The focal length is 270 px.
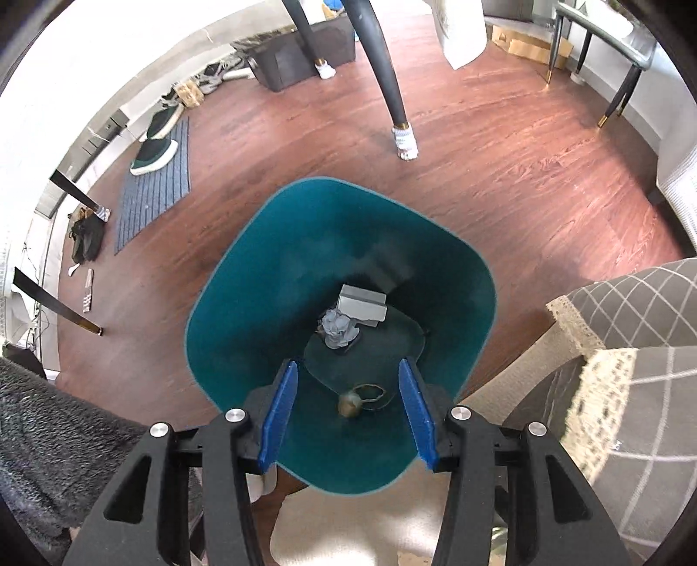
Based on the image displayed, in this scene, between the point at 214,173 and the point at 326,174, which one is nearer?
the point at 326,174

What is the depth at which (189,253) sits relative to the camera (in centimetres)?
60.3

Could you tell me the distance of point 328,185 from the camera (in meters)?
0.236

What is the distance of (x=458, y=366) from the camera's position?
198 mm

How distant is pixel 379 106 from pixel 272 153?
338 mm

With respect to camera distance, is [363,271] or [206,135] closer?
[363,271]

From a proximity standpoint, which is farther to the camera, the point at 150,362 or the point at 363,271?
the point at 150,362

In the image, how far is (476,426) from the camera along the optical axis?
67 millimetres

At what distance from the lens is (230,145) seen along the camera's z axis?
697mm

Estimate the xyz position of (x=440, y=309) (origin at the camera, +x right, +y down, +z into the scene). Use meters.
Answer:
(0.119, 0.020, 0.328)

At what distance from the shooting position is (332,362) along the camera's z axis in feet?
1.492

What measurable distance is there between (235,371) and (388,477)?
191mm

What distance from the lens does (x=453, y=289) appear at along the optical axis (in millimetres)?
258

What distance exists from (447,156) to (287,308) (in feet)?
1.666

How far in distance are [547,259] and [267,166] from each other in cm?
71.2

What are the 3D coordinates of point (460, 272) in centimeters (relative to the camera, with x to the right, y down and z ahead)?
(10.0, -1.9, 22.3)

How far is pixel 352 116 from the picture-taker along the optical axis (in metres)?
0.640

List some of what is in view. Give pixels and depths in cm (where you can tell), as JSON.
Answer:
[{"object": "teal bin", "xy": [244, 305], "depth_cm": 28.3}, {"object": "checked cloth", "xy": [645, 301]}]
